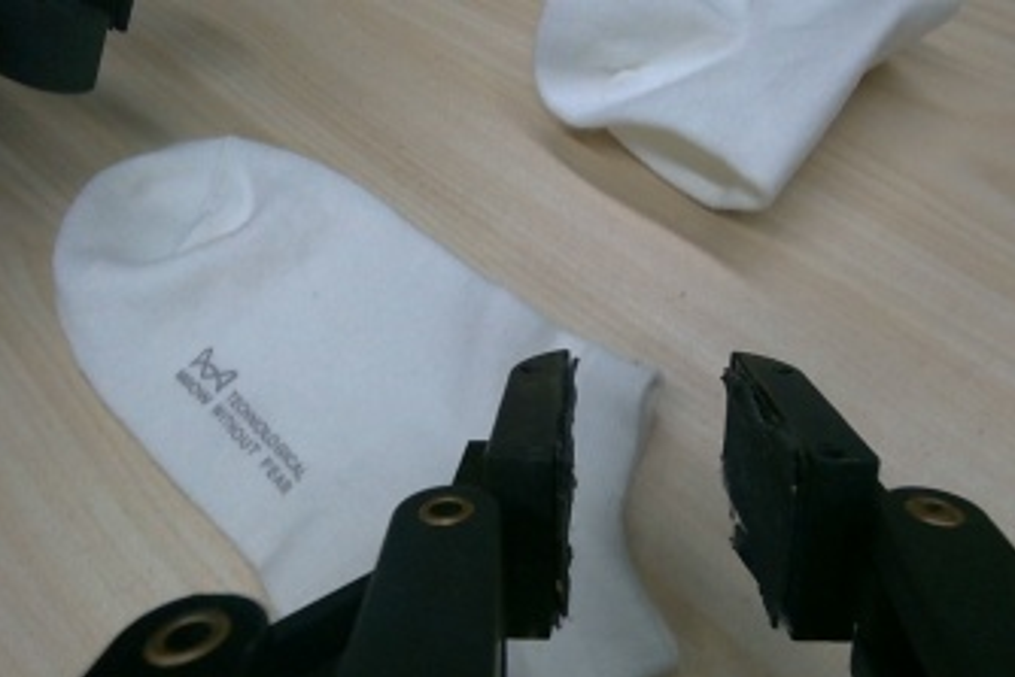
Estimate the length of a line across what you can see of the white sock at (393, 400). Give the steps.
Actual span ~ 8.4 cm
Edges: (271, 596), (473, 275)
Span in the image = sqrt((473 - 271)**2 + (596 - 275)**2) = 379 px
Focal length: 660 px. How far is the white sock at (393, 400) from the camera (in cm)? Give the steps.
Depth = focal length * actual span / span in the image = 660 * 8.4 / 379 = 14.6 cm
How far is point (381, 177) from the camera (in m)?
0.181
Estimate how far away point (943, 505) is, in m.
0.069
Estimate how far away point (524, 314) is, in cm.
16.0
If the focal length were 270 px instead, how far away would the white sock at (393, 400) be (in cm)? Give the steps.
Depth = focal length * actual span / span in the image = 270 * 8.4 / 379 = 6.0 cm
